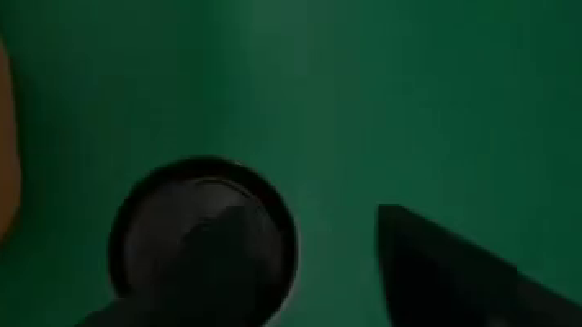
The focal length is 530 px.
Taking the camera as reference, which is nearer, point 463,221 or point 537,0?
point 463,221

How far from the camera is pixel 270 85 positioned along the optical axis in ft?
1.07

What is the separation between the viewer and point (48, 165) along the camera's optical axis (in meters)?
0.30

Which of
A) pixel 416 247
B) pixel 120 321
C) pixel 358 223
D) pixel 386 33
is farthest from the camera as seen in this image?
pixel 386 33

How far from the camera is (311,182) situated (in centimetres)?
31.3

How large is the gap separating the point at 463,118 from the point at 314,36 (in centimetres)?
10.6

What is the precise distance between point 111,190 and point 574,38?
0.31m

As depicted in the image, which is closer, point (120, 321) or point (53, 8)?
point (120, 321)

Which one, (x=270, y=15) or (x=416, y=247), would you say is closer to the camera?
(x=416, y=247)

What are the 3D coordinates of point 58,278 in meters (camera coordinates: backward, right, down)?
(-0.281, -0.126, 0.062)

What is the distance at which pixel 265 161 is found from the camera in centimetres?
31.3

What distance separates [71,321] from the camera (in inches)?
10.87

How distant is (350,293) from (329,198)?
0.05 meters

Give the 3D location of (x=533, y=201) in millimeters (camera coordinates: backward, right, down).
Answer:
(-324, 143, 22)

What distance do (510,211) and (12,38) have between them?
321 mm

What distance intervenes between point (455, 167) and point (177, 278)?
0.907 feet

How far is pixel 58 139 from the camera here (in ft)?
0.99

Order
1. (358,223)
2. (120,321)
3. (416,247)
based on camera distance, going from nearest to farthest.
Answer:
1. (120,321)
2. (416,247)
3. (358,223)

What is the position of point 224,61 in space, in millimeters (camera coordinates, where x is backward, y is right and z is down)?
(-328, -42, -64)

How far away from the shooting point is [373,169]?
12.56 inches

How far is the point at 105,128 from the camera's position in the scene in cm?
30.8

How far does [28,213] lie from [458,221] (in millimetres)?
245

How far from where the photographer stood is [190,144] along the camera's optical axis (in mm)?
310
